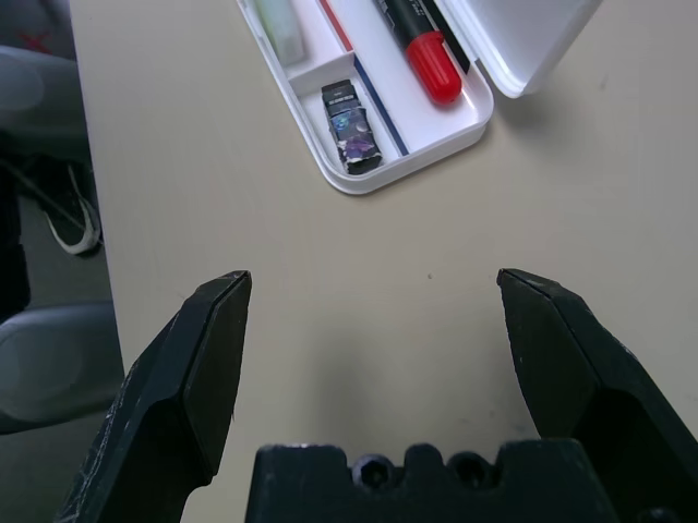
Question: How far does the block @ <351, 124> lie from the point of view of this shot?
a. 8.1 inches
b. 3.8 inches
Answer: a

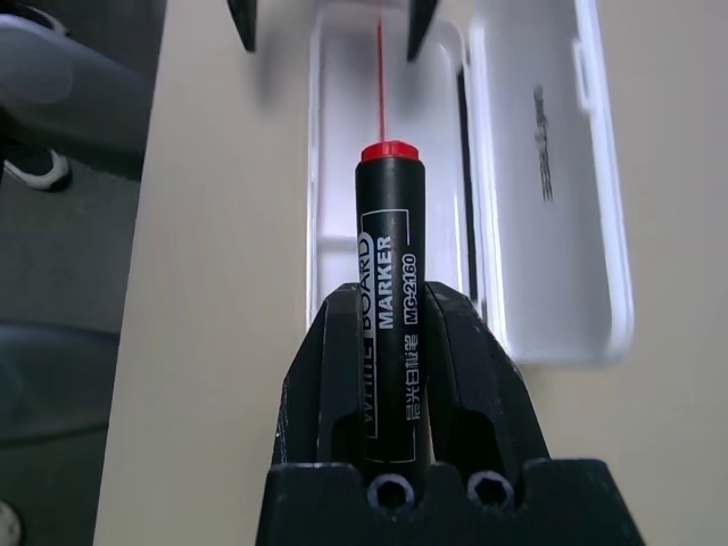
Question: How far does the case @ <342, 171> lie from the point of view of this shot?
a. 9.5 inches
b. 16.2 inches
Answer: a

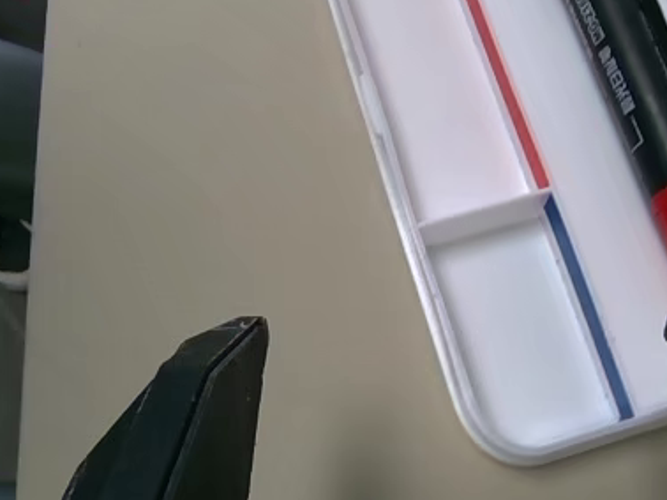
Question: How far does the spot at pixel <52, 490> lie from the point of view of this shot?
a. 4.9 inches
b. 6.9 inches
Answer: b

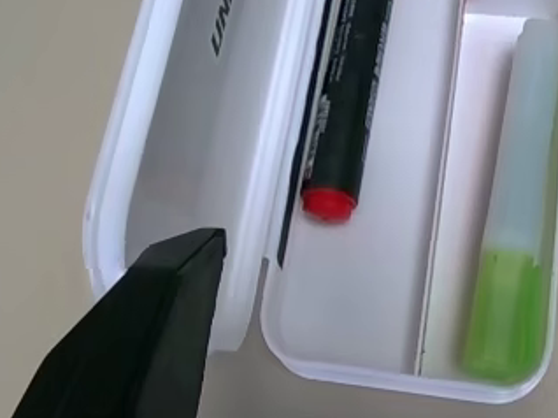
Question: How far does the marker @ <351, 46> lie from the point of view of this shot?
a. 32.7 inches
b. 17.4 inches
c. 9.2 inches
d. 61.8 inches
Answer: c

